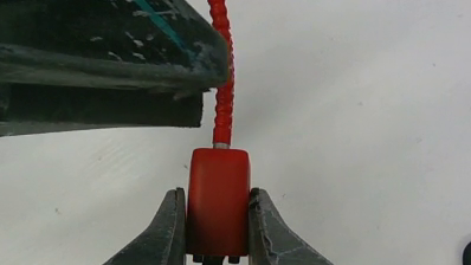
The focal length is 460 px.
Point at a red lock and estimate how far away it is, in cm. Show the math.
Position in the image: (220, 170)
Edges: (216, 256), (220, 148)
Size in pixels = √((220 − 216)² + (256 − 148)²) = 108 px
Physical size ≈ 3.0 cm
Distance from the camera = focal length × physical size ÷ size in pixels = 460 × 3.0 ÷ 108 = 12.8 cm
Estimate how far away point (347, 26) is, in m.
0.332
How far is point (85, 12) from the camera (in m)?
0.105
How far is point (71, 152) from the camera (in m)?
0.324
